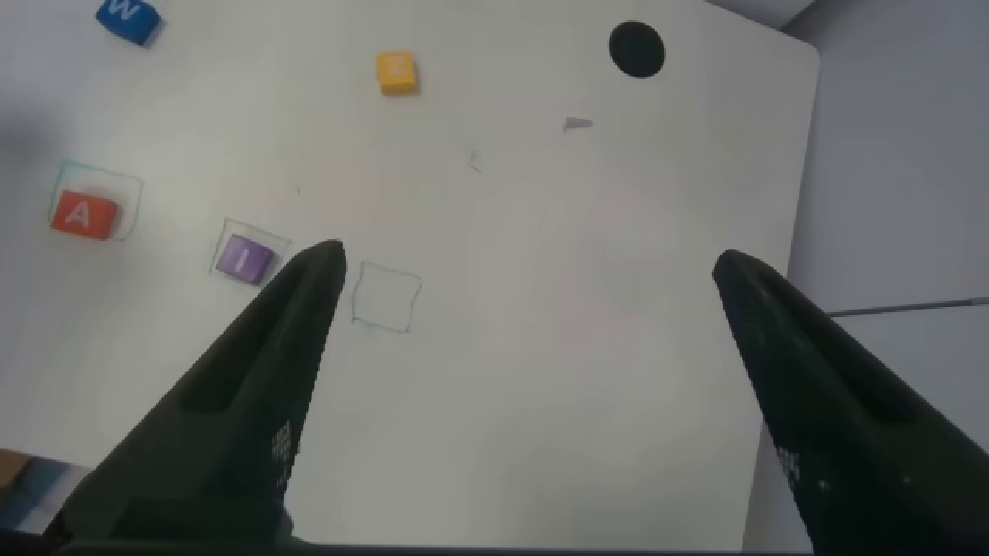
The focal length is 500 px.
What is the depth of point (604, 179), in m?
0.463
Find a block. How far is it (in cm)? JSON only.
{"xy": [84, 216], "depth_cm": 36.0}
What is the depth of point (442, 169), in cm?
43.4
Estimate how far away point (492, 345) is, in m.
0.424
